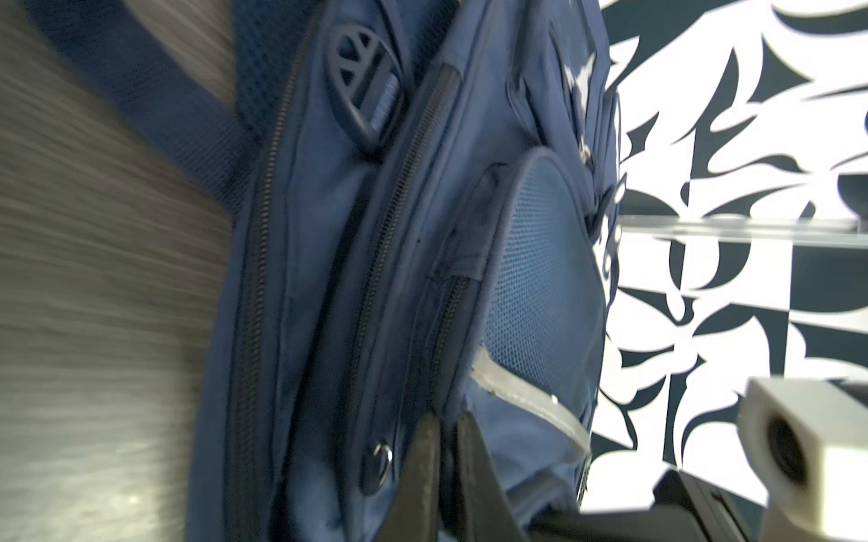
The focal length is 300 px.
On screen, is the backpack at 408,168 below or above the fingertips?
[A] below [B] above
B
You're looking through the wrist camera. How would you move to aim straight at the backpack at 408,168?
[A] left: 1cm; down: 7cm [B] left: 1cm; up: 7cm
B
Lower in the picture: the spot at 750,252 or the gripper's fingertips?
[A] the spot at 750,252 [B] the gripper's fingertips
B
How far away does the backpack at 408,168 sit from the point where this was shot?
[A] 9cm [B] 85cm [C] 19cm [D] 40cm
A
